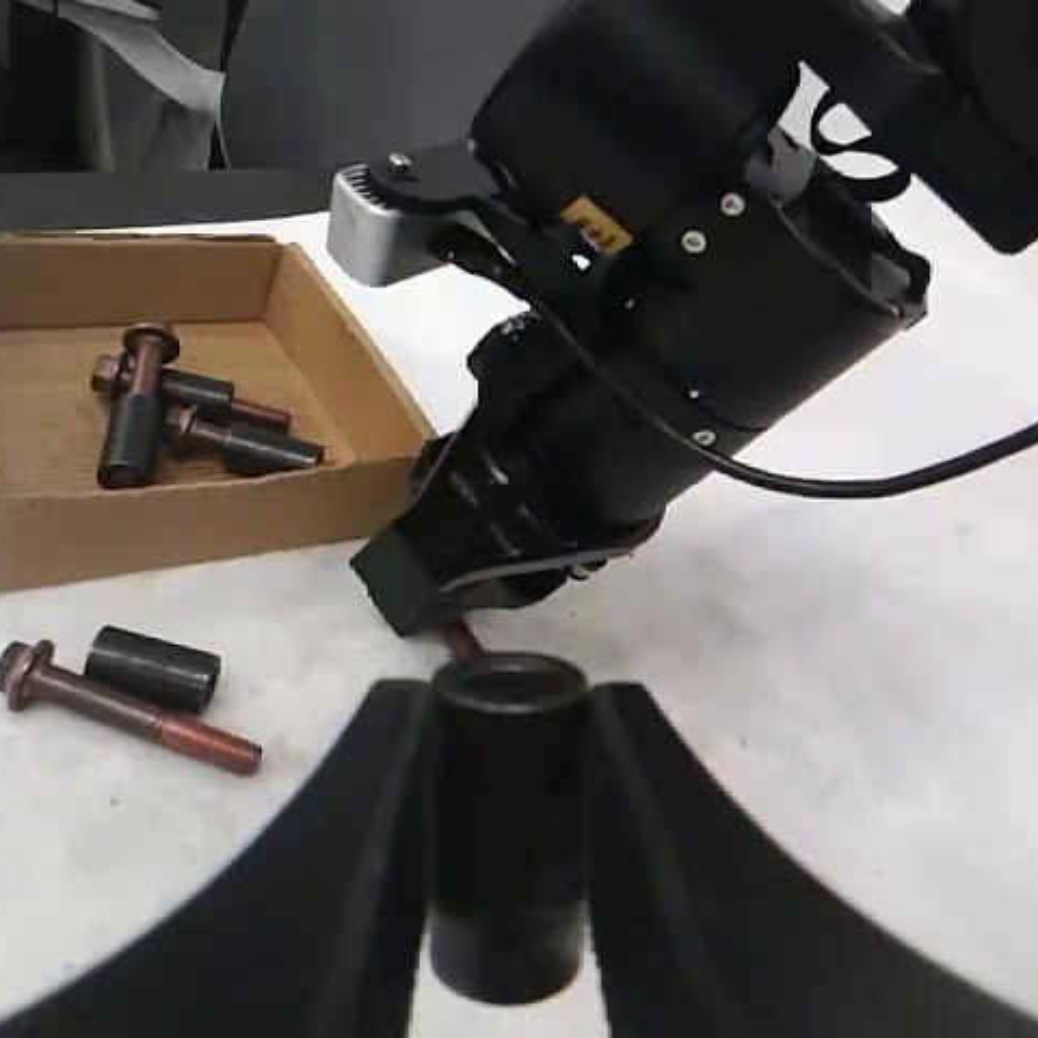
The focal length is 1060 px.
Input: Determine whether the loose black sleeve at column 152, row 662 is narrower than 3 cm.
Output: Yes.
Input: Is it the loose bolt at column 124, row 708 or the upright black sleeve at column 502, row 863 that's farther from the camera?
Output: The loose bolt.
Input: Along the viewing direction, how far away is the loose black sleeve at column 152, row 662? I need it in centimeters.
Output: Approx. 30.1 cm.
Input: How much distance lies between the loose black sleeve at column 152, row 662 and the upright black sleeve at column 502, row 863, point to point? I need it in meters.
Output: Approx. 0.222 m.
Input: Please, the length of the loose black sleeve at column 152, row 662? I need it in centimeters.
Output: Approx. 3.6 cm.
